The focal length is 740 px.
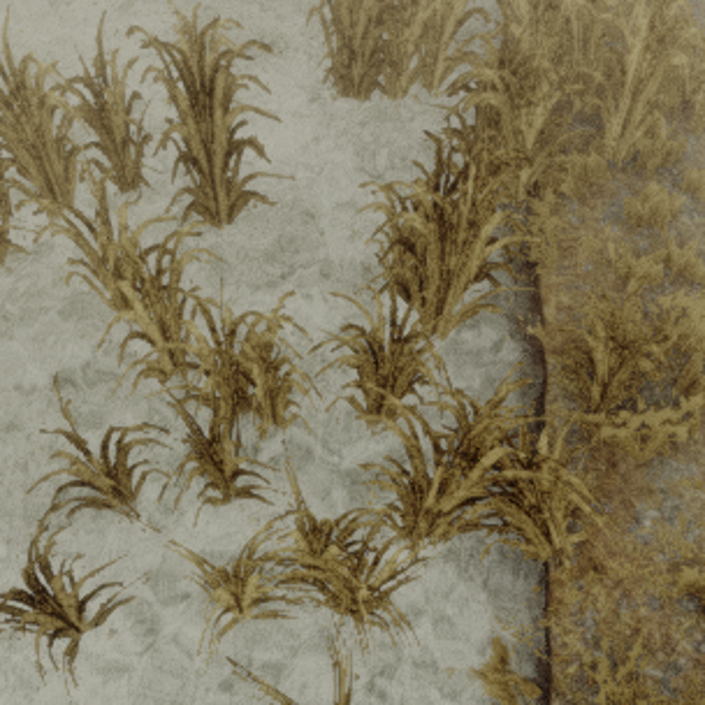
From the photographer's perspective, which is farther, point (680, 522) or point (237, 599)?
point (680, 522)

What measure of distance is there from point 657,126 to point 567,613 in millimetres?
4311

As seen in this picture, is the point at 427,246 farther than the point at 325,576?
Yes

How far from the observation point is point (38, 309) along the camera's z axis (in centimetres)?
592

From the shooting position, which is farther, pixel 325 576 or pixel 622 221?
pixel 622 221

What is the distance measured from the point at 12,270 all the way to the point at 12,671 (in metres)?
3.19

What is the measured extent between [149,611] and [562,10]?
539cm

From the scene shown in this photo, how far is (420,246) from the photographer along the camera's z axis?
5.33 m

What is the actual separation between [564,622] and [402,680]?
108 cm

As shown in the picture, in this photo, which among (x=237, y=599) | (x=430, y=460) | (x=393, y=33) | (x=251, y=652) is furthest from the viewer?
(x=393, y=33)

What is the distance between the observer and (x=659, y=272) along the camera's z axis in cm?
580

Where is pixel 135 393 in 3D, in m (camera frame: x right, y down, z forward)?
(-1.66, 0.31, 5.58)

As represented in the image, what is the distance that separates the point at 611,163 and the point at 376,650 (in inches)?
182

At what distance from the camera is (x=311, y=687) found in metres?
4.60

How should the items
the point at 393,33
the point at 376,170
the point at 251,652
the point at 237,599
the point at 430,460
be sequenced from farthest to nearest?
1. the point at 376,170
2. the point at 393,33
3. the point at 430,460
4. the point at 251,652
5. the point at 237,599

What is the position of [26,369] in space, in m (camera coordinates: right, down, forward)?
(-2.52, 0.14, 5.63)

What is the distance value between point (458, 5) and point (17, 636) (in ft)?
20.0

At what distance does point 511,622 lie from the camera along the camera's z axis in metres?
4.67

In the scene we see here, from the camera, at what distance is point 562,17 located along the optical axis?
621 cm

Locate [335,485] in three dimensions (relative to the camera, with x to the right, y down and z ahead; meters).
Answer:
(-0.14, 0.96, 5.29)

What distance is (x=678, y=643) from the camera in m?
4.51

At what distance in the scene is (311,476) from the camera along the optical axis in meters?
5.32

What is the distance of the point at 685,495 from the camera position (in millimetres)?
5024
